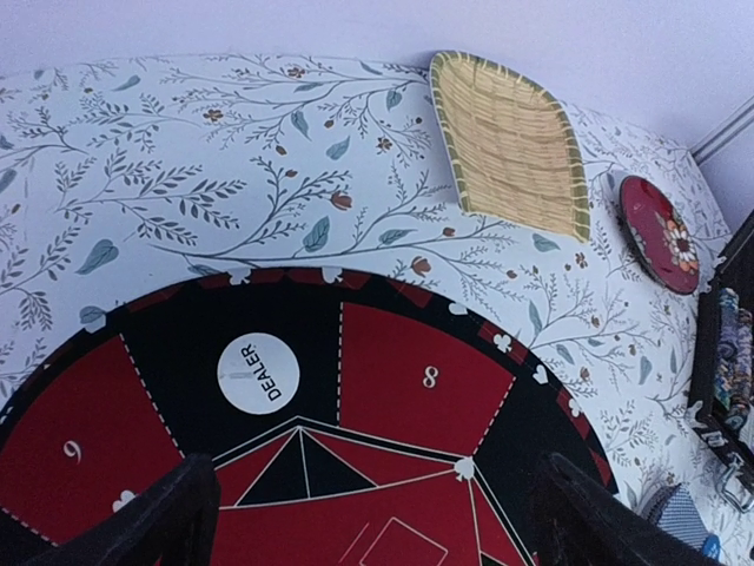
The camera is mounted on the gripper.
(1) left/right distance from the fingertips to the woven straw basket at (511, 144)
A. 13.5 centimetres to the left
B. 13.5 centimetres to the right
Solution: B.
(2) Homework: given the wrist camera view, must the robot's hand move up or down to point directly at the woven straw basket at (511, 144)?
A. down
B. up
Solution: B.
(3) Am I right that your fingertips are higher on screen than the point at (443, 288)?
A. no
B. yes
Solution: A.
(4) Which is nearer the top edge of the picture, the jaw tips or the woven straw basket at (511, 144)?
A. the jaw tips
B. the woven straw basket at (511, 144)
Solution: B.
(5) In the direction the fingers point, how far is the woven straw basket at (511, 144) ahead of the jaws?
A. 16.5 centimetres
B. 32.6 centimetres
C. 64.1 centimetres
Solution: B.
